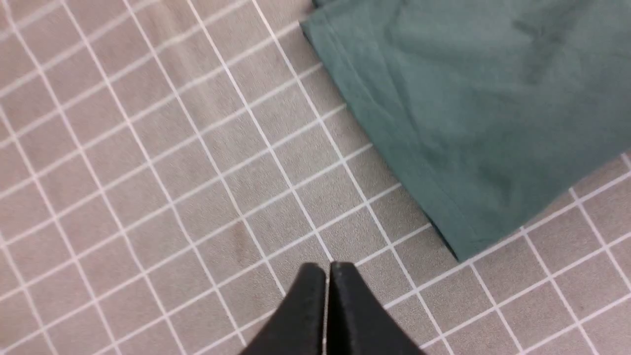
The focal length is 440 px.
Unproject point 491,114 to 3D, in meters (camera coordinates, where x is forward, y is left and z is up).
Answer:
(0.344, -0.134, 0.053)

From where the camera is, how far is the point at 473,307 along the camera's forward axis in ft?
1.156

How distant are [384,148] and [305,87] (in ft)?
0.278

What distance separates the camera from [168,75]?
1.267 feet

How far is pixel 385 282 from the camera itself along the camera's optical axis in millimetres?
359

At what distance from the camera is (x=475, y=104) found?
13.75 inches

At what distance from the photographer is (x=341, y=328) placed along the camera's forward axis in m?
0.088

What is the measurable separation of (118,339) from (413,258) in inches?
9.97

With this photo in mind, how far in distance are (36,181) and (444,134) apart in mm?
349

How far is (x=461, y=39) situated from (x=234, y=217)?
0.237 meters

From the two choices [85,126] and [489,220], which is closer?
[489,220]

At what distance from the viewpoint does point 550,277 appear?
13.82 inches

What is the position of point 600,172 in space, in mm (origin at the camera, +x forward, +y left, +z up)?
(353, -223, 8)

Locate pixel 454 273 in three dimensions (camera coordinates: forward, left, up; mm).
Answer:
(355, -109, -72)

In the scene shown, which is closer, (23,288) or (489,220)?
(489,220)

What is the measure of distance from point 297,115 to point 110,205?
177 mm

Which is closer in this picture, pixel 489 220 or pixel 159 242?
pixel 489 220

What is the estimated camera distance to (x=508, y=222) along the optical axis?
33.0 centimetres

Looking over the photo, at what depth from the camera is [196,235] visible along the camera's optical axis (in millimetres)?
374

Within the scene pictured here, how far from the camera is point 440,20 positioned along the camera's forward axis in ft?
1.202

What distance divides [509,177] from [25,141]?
405 millimetres
